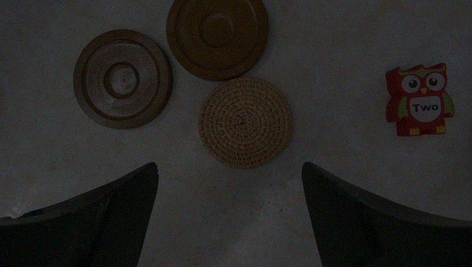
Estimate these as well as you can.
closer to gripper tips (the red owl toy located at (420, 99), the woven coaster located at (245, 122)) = the woven coaster
